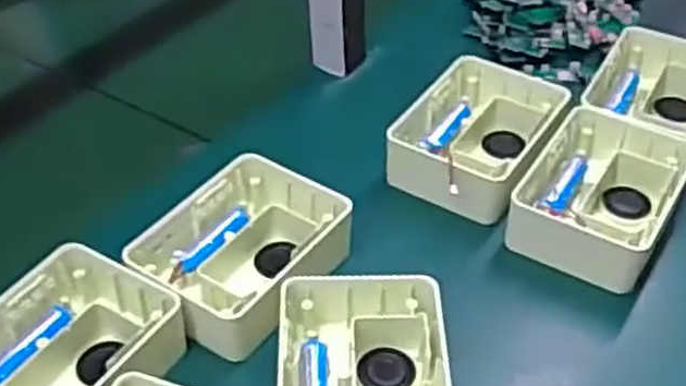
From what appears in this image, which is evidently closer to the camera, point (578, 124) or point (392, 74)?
point (578, 124)

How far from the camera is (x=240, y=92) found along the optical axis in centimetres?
84.3

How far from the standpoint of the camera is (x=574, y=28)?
2.798 feet

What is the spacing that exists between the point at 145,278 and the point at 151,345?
0.05 m

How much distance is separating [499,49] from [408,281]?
353mm

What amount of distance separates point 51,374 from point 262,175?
0.724 ft

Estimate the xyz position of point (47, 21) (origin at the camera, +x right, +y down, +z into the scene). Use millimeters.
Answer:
(-362, -207, 1063)

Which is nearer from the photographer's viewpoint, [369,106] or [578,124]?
[578,124]

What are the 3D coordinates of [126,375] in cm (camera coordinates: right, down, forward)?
(-13.1, 11.1, 50.5)

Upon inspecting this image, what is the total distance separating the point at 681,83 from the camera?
2.554 feet

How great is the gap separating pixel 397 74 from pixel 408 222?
0.637ft

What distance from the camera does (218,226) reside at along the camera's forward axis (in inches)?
25.06

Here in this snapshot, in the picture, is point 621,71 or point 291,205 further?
point 621,71

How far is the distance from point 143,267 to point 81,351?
2.76 inches

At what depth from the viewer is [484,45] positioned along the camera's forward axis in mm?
862

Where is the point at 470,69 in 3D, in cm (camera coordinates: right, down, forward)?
(11.3, -10.8, 76.9)

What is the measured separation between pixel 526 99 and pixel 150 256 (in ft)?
1.17

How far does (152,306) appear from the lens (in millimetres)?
566

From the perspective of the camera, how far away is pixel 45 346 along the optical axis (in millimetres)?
542

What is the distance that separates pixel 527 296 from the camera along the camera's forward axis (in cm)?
66.4

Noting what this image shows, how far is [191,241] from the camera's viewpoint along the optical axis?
0.63 metres
